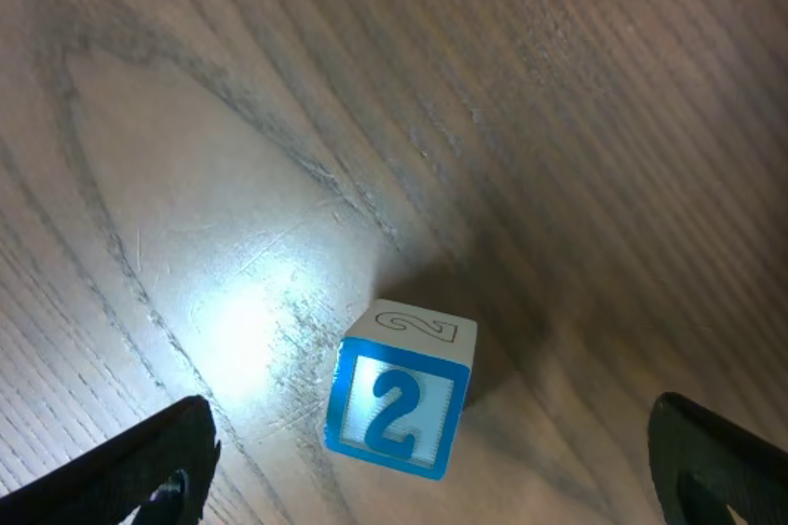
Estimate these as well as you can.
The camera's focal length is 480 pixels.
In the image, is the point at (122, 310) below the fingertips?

No

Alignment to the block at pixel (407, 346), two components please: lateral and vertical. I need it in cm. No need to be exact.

Left by 0 centimeters, up by 1 centimeter

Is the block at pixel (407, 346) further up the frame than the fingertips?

Yes

